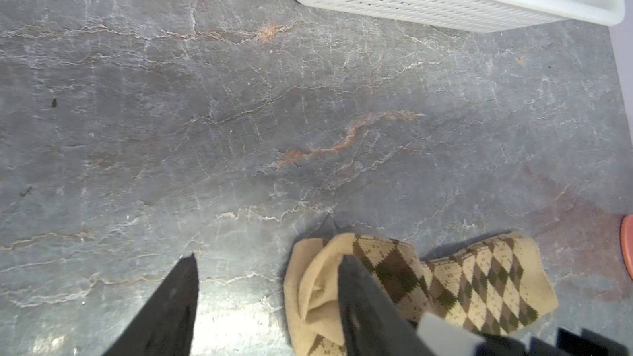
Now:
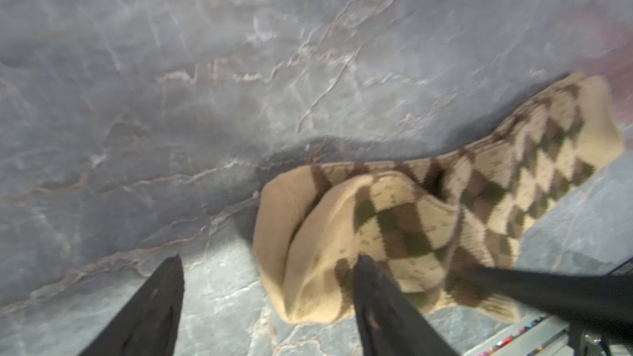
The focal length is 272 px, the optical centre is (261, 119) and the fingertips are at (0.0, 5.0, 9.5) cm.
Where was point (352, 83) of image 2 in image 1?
[332, 225]
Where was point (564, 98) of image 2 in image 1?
[504, 246]
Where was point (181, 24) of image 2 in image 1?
[234, 185]
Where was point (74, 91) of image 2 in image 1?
[174, 220]
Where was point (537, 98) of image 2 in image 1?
[484, 241]
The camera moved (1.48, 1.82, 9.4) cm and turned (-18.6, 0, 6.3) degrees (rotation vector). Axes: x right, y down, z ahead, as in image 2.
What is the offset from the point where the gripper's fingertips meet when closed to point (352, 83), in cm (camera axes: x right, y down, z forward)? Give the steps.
Same point in image 1: (332, 225)
Lens distortion: small, but non-square pixels can throw off triangulation
Depth by eye ≈ 14.5 cm
Right of the camera = (x - centre x) · depth / focal length = (352 - 261) · 14.5 / 272 = 4.9 cm
Down from the camera = (y - centre y) · depth / focal length = (83 - 119) · 14.5 / 272 = -1.9 cm
Offset = (right, down, depth) - fingertips = (4.9, -1.9, 14.5) - (0.0, 5.0, 9.5) = (4.9, -6.9, 5.0) cm
If I closed now, would that point be between the fingertips? no
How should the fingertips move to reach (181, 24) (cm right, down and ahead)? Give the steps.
Same point in image 1: (234, 185)
Lens distortion: small, but non-square pixels can throw off triangulation
Depth by eye ≈ 11.2 cm
Right of the camera ≈ -3.3 cm
Down from the camera ≈ -3.7 cm
Offset = (right, down, depth) - fingertips = (-3.3, -3.7, 11.2) - (0.0, 5.0, 9.5) = (-3.3, -8.7, 1.7) cm
If I closed now, would that point be between the fingertips? no
